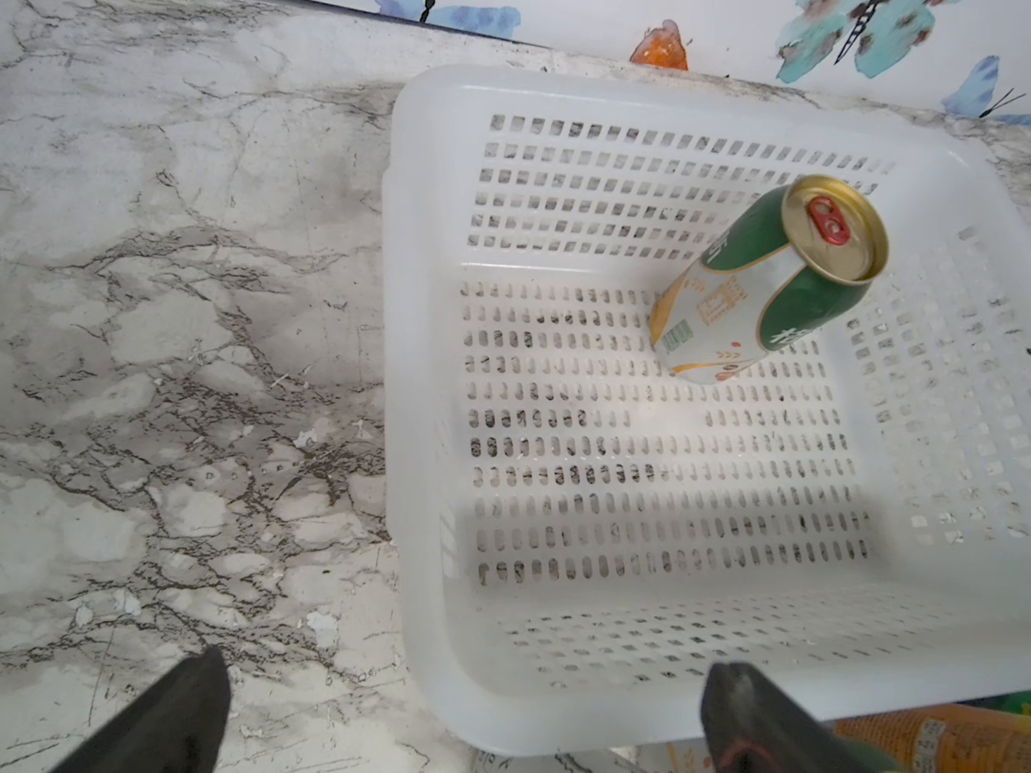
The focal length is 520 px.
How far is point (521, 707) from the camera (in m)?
0.16
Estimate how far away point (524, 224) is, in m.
0.30
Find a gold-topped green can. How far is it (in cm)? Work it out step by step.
Pixel: (791, 265)
Edges: (731, 224), (799, 338)
Span in pixels = sqrt((799 - 731)^2 + (338 - 224)^2) = 133 px
Actual span ≈ 6.1 cm
Depth = focal length * actual span / span in pixels = 520 * 6.1 / 133 = 23.8 cm
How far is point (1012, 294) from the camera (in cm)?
26.7
